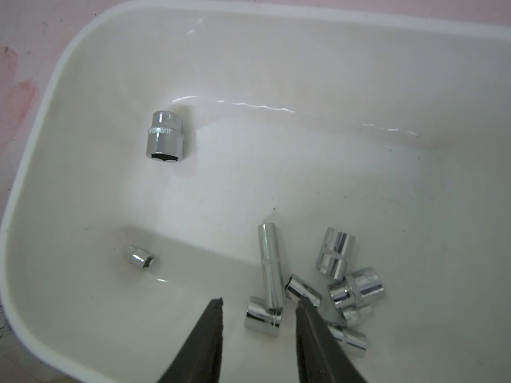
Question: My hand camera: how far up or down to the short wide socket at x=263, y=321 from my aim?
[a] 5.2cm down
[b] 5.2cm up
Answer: a

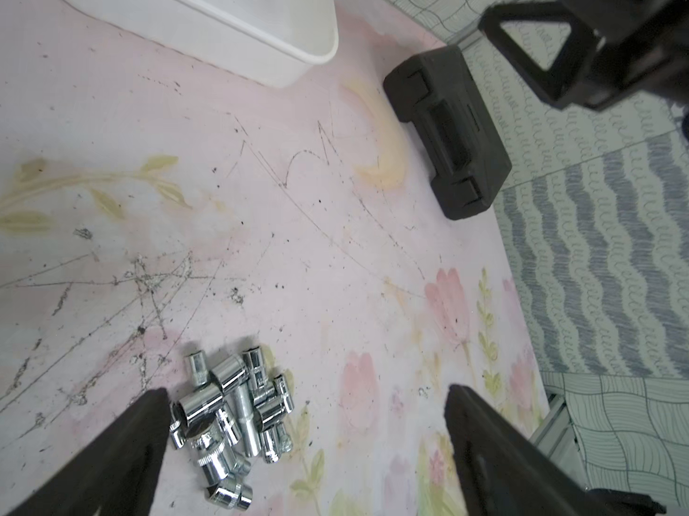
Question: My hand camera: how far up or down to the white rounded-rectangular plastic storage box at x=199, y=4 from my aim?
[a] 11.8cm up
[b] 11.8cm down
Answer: a

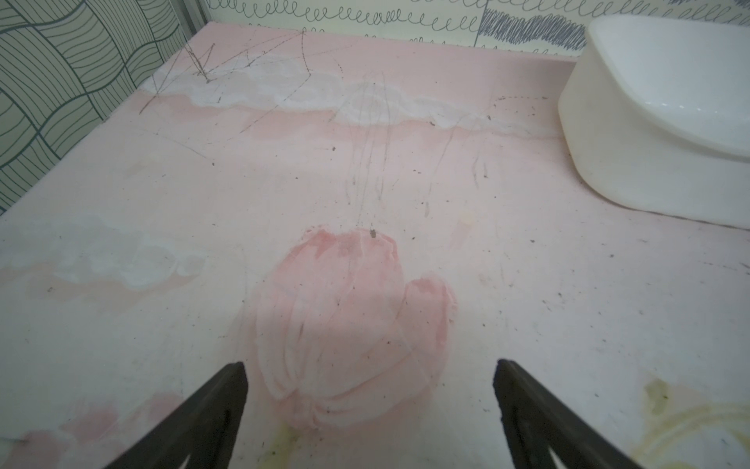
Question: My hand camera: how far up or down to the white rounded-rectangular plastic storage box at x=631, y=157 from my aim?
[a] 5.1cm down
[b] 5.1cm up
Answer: b

